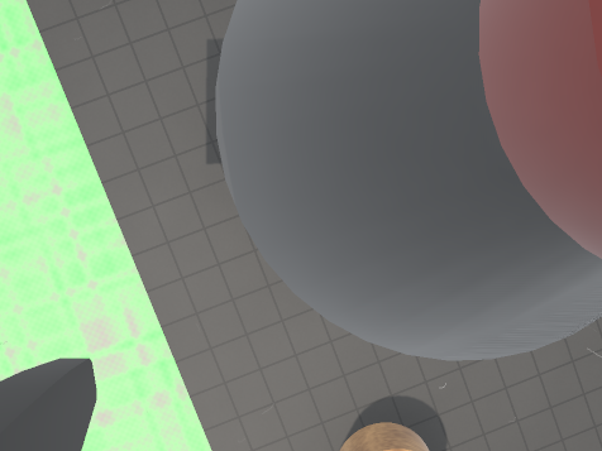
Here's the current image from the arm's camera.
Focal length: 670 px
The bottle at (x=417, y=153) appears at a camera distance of 2.1 inches.
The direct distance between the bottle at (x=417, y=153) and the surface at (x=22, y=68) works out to 8.2 inches.
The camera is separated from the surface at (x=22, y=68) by 9.0 inches.
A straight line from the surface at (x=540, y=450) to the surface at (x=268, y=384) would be 4.1 inches long.
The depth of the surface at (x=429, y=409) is 9.6 inches.
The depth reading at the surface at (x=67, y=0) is 8.9 inches.
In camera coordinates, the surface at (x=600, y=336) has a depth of 9.6 inches.
